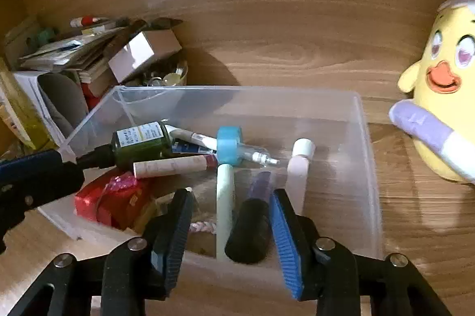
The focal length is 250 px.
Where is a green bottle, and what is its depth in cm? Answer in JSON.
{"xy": [147, 141], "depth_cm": 22.4}
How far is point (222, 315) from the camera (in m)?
0.150
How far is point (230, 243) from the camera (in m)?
0.160
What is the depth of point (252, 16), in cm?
28.4
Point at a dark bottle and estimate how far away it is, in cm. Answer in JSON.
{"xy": [247, 245], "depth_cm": 15.6}
